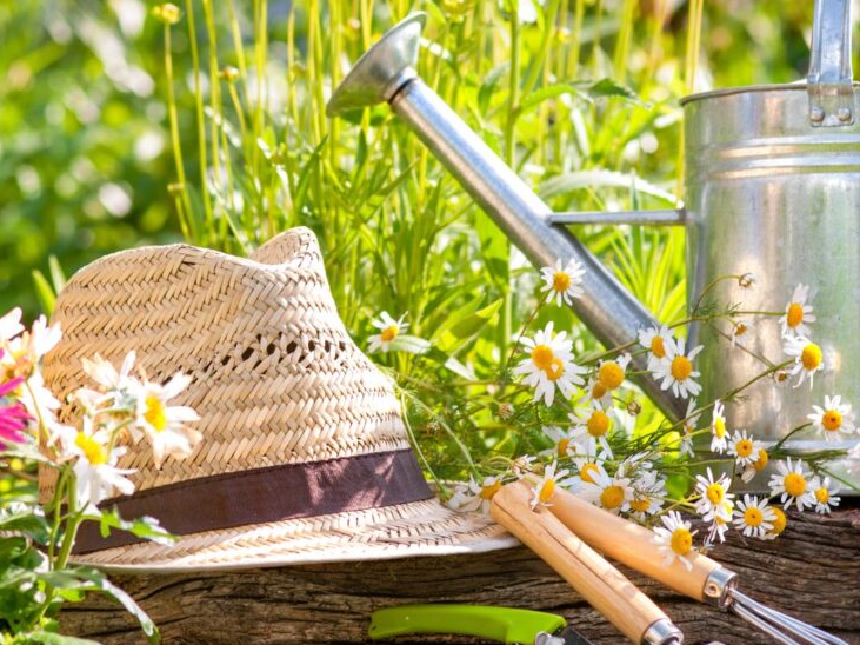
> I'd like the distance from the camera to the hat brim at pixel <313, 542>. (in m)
I'd estimate 1.336 meters.
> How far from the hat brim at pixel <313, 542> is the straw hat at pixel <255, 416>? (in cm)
Looks like 8.2 centimeters.
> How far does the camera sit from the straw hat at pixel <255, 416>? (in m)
Estimated at 1.356 meters.
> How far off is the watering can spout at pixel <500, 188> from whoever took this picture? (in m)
About 1.549 meters.
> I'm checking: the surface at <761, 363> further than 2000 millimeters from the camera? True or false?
false
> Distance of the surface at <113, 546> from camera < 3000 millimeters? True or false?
true
